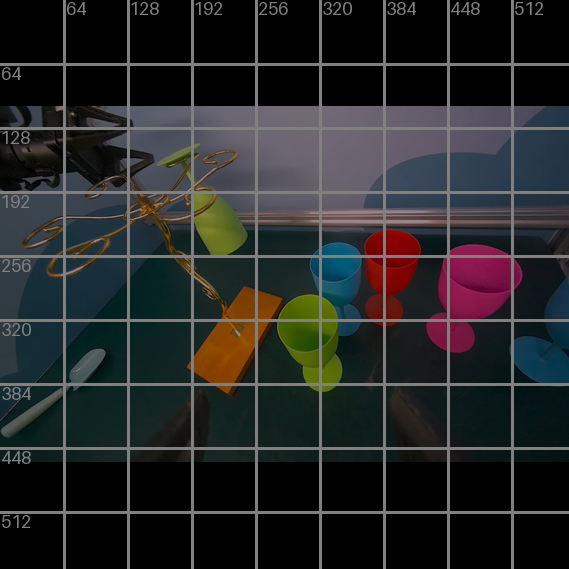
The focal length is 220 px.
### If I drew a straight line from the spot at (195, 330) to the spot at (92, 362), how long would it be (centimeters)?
25.3

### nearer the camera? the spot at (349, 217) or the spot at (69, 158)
spot at (69, 158)

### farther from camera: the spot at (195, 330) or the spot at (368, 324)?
spot at (195, 330)

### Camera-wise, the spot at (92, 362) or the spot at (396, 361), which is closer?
spot at (396, 361)

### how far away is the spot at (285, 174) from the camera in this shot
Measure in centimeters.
58.0

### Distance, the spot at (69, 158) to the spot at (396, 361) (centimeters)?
59.6

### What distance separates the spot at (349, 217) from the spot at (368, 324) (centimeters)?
26.9

